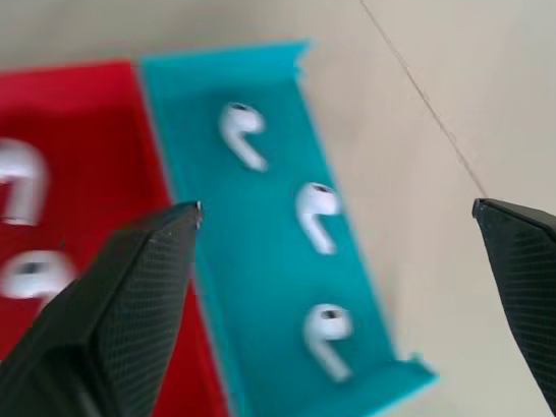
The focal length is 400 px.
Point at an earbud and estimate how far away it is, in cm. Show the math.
Location: (329, 320)
Endpoints: (328, 304), (328, 373)
Apparent size = 373 - 304 = 69 px
True size ~ 3.1 cm
Distance = focal length * true size / apparent size = 400 * 3.1 / 69 = 18.0 cm
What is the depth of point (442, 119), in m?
0.275
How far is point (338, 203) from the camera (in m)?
0.221
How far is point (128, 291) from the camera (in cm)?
6.3
